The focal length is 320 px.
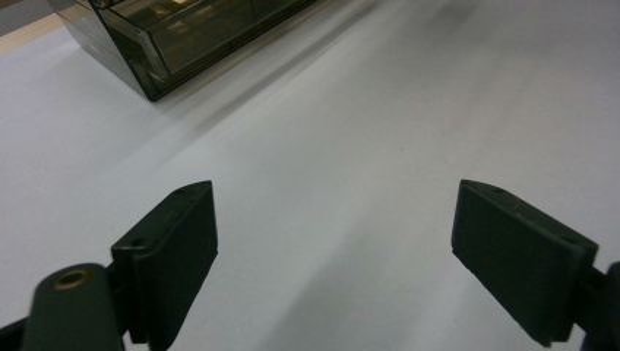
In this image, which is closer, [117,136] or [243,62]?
[117,136]

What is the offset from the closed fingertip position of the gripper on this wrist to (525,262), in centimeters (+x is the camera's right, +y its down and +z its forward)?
(3.7, 1.3, -4.3)

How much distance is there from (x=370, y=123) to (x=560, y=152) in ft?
0.369

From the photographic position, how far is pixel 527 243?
0.226 ft

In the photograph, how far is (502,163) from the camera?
183 mm

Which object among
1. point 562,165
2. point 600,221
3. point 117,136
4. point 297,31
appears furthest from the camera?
point 297,31

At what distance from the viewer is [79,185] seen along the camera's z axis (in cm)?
19.6

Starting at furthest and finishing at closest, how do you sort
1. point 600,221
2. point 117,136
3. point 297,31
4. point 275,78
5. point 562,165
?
point 297,31 > point 275,78 > point 117,136 > point 562,165 > point 600,221

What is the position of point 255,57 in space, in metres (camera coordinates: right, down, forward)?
(-0.045, -0.100, 0.268)

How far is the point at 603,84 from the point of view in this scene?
0.219 m

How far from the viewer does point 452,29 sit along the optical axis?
0.274 meters

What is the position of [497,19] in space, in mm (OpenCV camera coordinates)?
(169, -138, 280)

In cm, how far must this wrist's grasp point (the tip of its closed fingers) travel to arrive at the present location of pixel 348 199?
6.4

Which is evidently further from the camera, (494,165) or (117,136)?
(117,136)

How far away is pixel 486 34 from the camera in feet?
0.873

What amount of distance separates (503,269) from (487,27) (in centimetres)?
27.1

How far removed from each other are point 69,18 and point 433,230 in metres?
0.313

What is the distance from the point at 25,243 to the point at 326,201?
168 millimetres

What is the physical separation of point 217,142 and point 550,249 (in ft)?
0.611

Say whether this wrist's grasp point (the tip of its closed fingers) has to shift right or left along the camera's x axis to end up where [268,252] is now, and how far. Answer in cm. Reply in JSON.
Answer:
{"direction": "left", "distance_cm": 3.1}

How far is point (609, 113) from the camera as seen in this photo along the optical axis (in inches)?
7.95

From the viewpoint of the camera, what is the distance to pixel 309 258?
0.513ft

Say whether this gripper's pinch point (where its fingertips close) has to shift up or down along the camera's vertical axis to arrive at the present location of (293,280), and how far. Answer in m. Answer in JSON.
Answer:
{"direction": "down", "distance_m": 0.043}

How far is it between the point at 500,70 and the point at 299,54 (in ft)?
0.514

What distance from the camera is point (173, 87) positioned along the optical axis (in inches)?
9.70

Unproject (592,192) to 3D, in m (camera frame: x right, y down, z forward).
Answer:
(0.152, 0.009, 0.168)

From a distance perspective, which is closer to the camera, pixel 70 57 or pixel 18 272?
pixel 18 272
